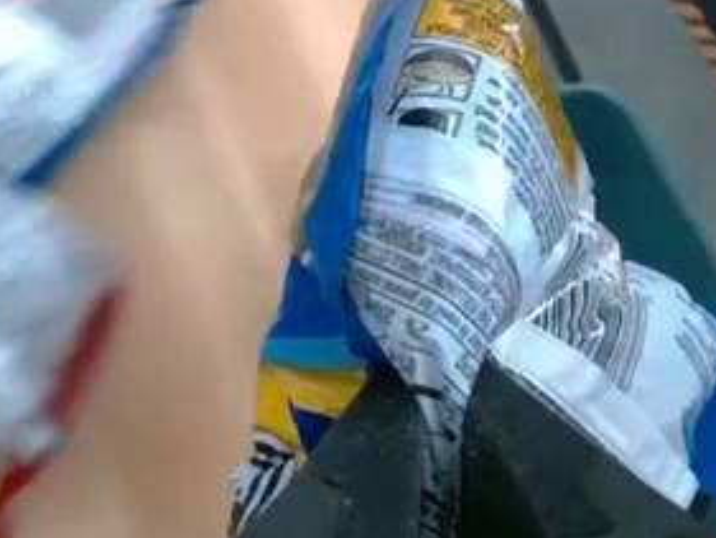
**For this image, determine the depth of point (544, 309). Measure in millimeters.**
~119 millimeters

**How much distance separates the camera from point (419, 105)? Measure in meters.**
~0.107 meters

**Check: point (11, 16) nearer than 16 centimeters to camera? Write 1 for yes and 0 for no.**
0

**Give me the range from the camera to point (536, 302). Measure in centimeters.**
~11.7 centimeters

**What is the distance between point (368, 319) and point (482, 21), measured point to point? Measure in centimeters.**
~4.3 centimeters

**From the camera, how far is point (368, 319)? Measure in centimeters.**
~10.1 centimeters

